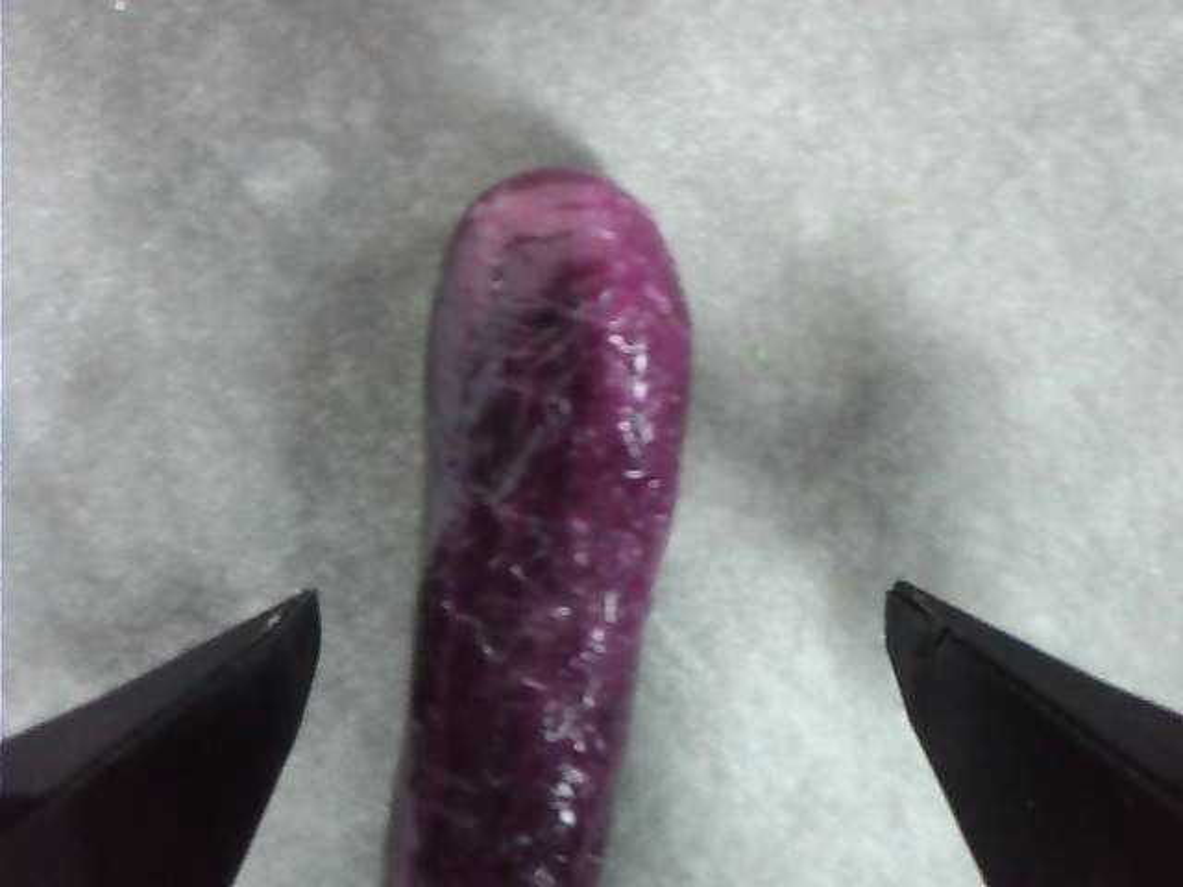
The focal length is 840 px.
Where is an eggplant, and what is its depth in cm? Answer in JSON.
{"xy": [546, 557], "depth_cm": 12.1}
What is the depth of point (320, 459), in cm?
15.8
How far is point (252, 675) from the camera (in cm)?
10.8
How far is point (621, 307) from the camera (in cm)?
11.9
